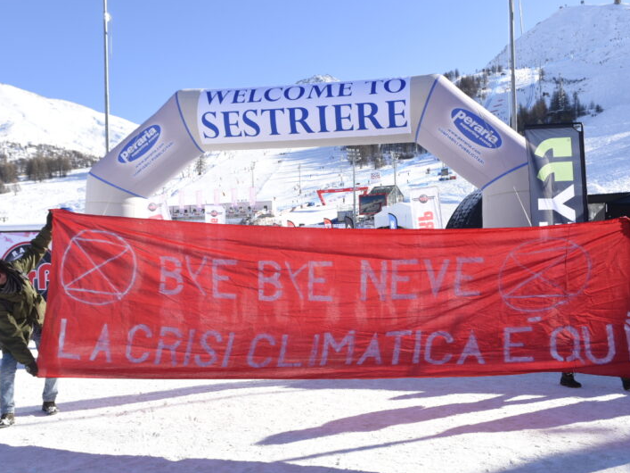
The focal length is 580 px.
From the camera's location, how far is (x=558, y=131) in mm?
7461

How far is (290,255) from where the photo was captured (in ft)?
16.2

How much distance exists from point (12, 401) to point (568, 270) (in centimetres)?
487

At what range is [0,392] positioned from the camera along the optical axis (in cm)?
505

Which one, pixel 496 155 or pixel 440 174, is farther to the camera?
pixel 440 174

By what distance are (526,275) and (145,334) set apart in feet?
10.4

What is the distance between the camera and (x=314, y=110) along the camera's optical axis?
830cm

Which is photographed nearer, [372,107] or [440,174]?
[372,107]

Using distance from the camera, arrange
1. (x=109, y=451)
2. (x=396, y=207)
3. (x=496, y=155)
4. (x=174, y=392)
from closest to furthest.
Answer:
1. (x=109, y=451)
2. (x=174, y=392)
3. (x=496, y=155)
4. (x=396, y=207)

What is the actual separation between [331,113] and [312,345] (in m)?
4.45

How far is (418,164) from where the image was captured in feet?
248

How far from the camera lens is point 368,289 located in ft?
15.9

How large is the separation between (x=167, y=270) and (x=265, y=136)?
405cm

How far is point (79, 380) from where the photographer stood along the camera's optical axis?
686cm

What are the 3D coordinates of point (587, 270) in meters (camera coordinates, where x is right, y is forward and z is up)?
(2.28, 4.80, -0.29)

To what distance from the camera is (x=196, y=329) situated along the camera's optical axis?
4731 millimetres

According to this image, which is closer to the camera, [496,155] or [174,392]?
[174,392]

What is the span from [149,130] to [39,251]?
3870 mm

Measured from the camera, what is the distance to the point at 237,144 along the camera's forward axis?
8.65 meters

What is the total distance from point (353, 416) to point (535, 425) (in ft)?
5.10

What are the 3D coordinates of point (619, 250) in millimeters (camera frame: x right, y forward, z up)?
(2545, 4789, -115)

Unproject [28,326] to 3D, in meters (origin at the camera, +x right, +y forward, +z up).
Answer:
(-2.45, 5.05, -0.77)

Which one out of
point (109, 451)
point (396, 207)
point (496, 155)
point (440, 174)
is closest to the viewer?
point (109, 451)
